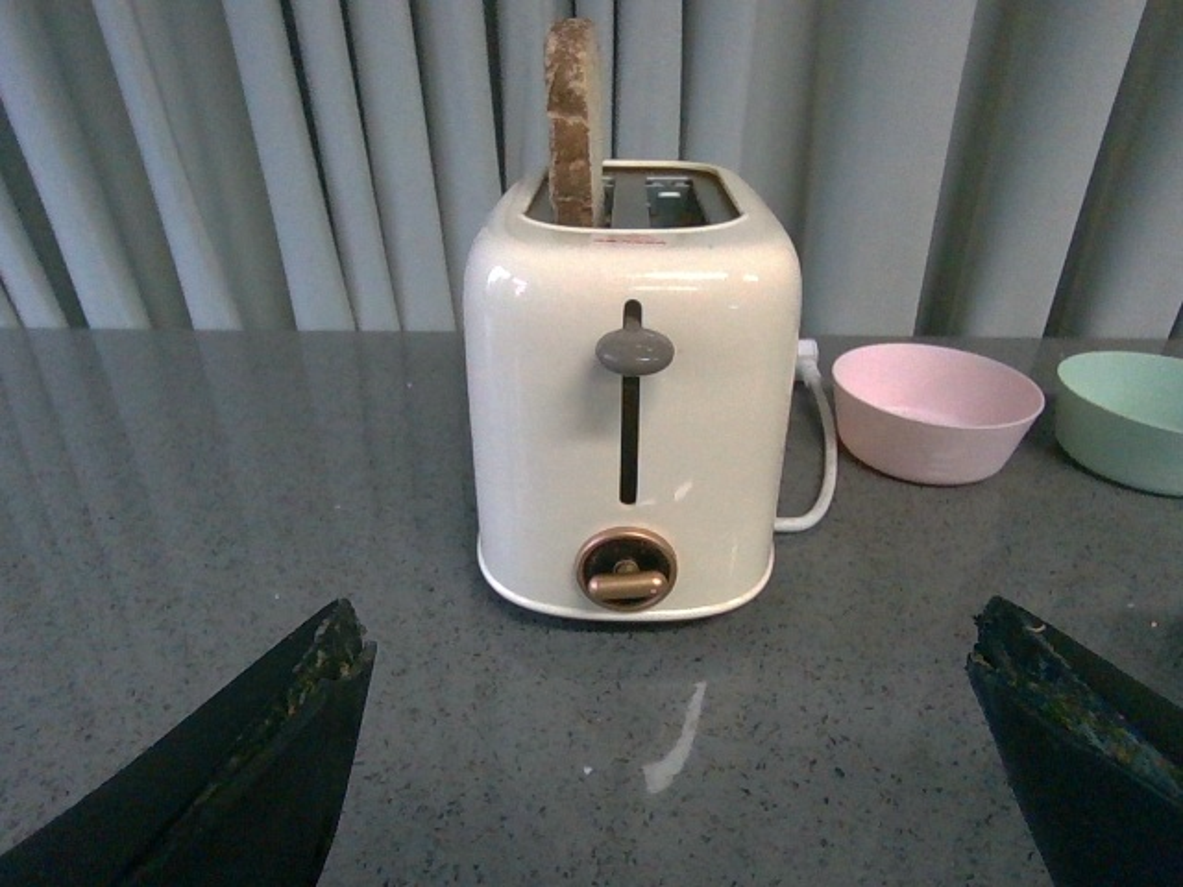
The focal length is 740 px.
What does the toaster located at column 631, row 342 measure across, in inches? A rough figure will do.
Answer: 5 inches
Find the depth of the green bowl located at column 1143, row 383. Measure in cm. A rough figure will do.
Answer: 47 centimeters
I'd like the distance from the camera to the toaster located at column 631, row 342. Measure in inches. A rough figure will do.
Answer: 9 inches
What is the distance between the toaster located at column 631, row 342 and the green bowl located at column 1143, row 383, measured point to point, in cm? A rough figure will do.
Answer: 42 centimeters
